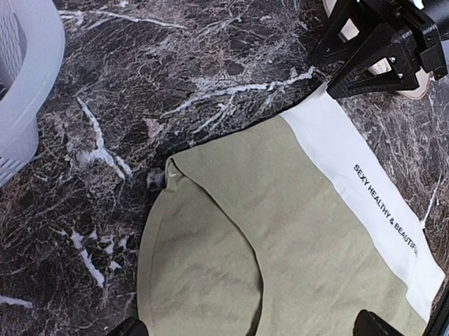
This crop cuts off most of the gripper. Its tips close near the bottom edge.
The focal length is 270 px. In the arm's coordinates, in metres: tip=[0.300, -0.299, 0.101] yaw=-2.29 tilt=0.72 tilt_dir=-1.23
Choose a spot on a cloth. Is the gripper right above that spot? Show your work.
Cloth: at (261, 267)
Where the gripper would land: (200, 294)
Error right in the picture ≈ 0.046 m
Error up in the picture ≈ 0.018 m
Picture right, in the arm's axes = (cos(yaw), sin(yaw)) = (cos(-2.29), sin(-2.29)) = (-0.659, -0.752)
Picture up, in the arm's axes = (-sin(yaw), cos(yaw)) = (0.752, -0.659)
Move = error right × picture right + error up × picture up = 0.046 × (-0.659, -0.752) + 0.018 × (0.752, -0.659) = (-0.017, -0.046) m
Goal = tip + move = (0.300, -0.299) + (-0.017, -0.046) = (0.283, -0.345) m
Distance to move = √((-0.017)² + (-0.046)²) = 0.049 m
Lined up (within 0.02 m)? 0.049 ≥ 0.02, so no
